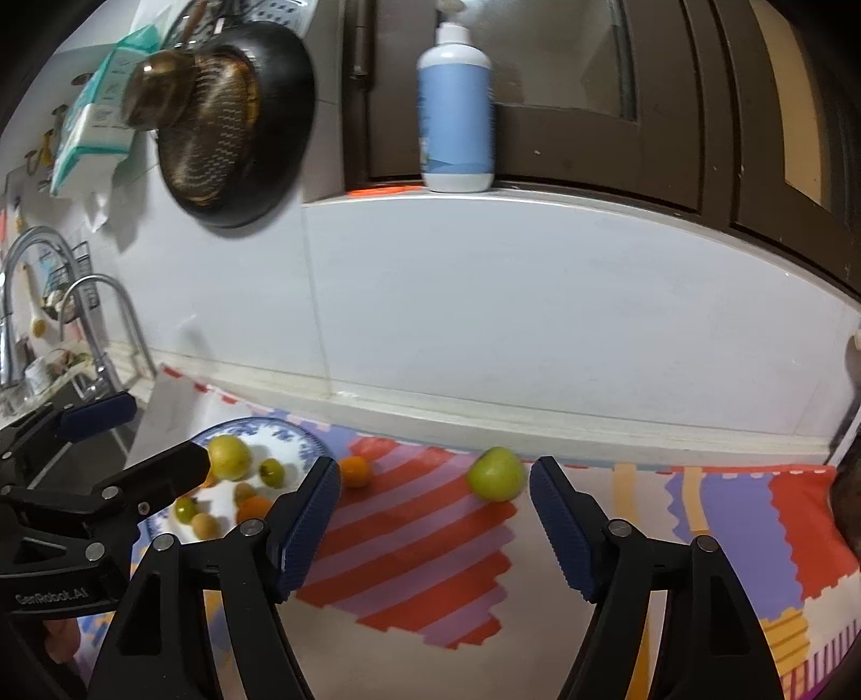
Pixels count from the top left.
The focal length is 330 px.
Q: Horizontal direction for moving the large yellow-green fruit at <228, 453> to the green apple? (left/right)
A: Right
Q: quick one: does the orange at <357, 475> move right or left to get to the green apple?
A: Right
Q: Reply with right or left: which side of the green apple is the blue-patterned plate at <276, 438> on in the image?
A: Left
